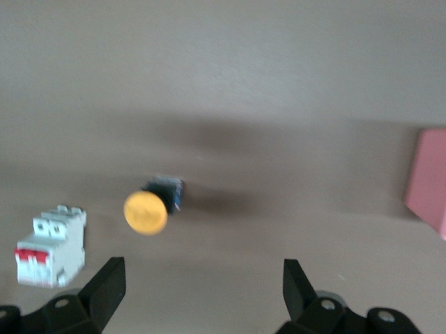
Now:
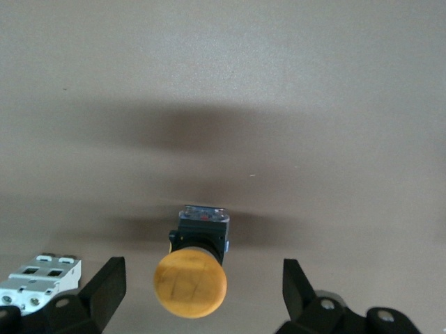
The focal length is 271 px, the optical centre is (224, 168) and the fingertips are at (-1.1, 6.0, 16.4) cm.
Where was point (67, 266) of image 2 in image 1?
[77, 215]
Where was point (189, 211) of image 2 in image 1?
[156, 178]
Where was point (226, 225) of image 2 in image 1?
[177, 186]
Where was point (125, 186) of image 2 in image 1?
[116, 162]
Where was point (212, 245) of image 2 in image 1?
[164, 197]
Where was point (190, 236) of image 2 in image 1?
[152, 190]
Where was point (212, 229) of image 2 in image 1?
[166, 188]
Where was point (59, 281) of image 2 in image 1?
[71, 226]
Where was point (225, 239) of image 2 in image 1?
[174, 194]
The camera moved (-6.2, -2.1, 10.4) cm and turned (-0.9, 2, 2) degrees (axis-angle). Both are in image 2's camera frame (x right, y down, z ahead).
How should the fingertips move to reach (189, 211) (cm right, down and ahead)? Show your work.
Same point in image 1: (156, 178)
Lens distortion: small
With the camera's turn undone = (156, 178) rotated by (0.9, -2, -2) degrees = (146, 176)
Shift in x = 146 - 189 = -43 px
Pixels from centre = 146 - 224 = -78 px
Depth = (focal length * move right - pixels from centre * move ahead) / shift = (271 * (-6.2) - (-78) * 10.4) / (-43) = (-1680.2 - (-811.2)) / (-43) = -869 / (-43) = 20.2 cm
Right of the camera = (x - centre x) * depth / focal length = (189 - 224) * 20.2 / 271 = -2.6 cm
Down from the camera = (y - centre y) * depth / focal length = (211 - 168) * 20.2 / 271 = 3.2 cm
From the fingertips = (right, down, depth) - fingertips = (-2.6, 3.2, 20.2) - (-1.1, 6.0, 16.4) = (-1.5, -2.8, 3.8) cm
Between the fingers? no
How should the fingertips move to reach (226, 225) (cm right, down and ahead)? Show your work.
Same point in image 1: (177, 186)
Lens distortion: small
With the camera's turn undone = (177, 186) rotated by (0.9, -2, -2) degrees = (168, 184)
Shift in x = 168 - 226 = -58 px
Pixels from centre = 168 - 224 = -56 px
Depth = (focal length * move right - pixels from centre * move ahead) / shift = (271 * (-6.2) - (-56) * 10.4) / (-58) = (-1680.2 - (-582.4)) / (-58) = -1097.8 / (-58) = 18.9 cm
Right of the camera = (x - centre x) * depth / focal length = (226 - 224) * 18.9 / 271 = 0.1 cm
Down from the camera = (y - centre y) * depth / focal length = (225 - 168) * 18.9 / 271 = 4.0 cm
From the fingertips = (right, down, depth) - fingertips = (0.1, 4.0, 18.9) - (-1.1, 6.0, 16.4) = (1.2, -2.0, 2.5) cm
Between the fingers? no
